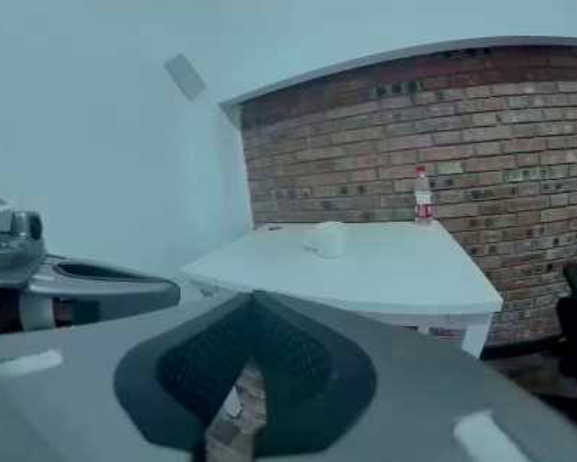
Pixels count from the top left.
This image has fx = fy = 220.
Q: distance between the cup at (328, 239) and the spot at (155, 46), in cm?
118.3 cm.

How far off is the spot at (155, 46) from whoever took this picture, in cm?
69.0 cm.

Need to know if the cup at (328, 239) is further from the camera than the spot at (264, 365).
Yes.

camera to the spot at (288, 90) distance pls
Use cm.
92.1 cm.

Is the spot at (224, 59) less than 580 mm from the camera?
No.

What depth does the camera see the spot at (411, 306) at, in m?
0.381 m.

